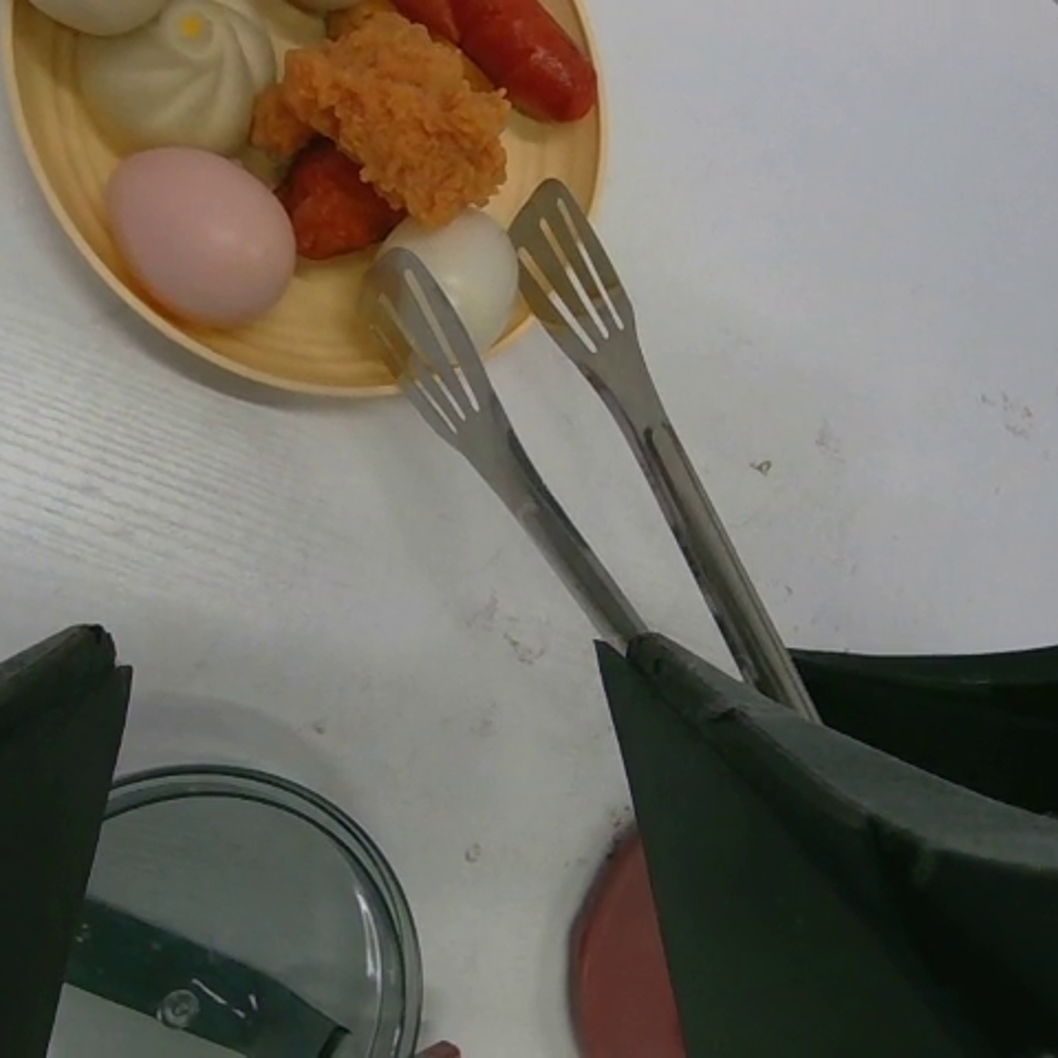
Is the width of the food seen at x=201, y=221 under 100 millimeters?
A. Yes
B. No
A.
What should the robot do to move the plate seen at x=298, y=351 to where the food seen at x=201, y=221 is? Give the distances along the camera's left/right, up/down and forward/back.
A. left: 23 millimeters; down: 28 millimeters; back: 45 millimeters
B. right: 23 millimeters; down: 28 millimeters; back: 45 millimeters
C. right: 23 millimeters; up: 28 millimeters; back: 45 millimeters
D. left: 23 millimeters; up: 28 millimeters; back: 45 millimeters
D.
